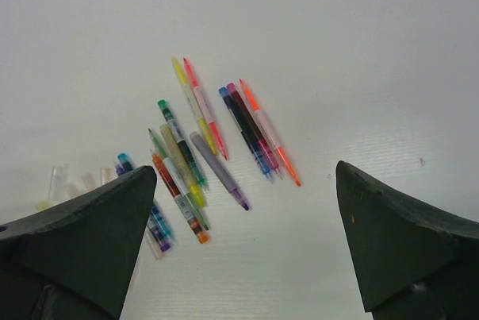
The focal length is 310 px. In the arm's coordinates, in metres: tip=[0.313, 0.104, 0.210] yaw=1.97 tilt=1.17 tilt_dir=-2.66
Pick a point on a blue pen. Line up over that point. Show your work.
Blue pen: pixel (247, 135)
Spot straight below the gripper: (289, 199)
Offset right in the picture ≈ -0.041 m
Offset up in the picture ≈ 0.068 m
Picture right, in the arm's axes = (cos(yaw), sin(yaw)) = (cos(1.97), sin(1.97)) = (-0.389, 0.921)
Picture up, in the arm's axes = (-sin(yaw), cos(yaw)) = (-0.921, -0.389)
Move = offset right × picture right + offset up × picture up = -0.041 × (-0.389, 0.921) + 0.068 × (-0.921, -0.389) = (-0.047, -0.064) m
Goal = tip + move = (0.313, 0.104) + (-0.047, -0.064) = (0.266, 0.040) m
Distance to move = √((-0.047)² + (-0.064)²) = 0.079 m
Lined up before moving (within 0.02 m)? 0.079 ≥ 0.02, so no
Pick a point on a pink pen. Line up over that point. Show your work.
Pink pen: pixel (201, 99)
Spot straight below the gripper: (289, 199)
Offset right in the picture ≈ -0.093 m
Offset up in the picture ≈ 0.113 m
Picture right, in the arm's axes = (cos(yaw), sin(yaw)) = (cos(1.97), sin(1.97)) = (-0.389, 0.921)
Picture up, in the arm's axes = (-sin(yaw), cos(yaw)) = (-0.921, -0.389)
Move = offset right × picture right + offset up × picture up = -0.093 × (-0.389, 0.921) + 0.113 × (-0.921, -0.389) = (-0.068, -0.130) m
Goal = tip + move = (0.313, 0.104) + (-0.068, -0.130) = (0.245, -0.026) m
Distance to move = √((-0.068)² + (-0.130)²) = 0.147 m
Lined up before moving (within 0.02 m)? 0.147 ≥ 0.02, so no
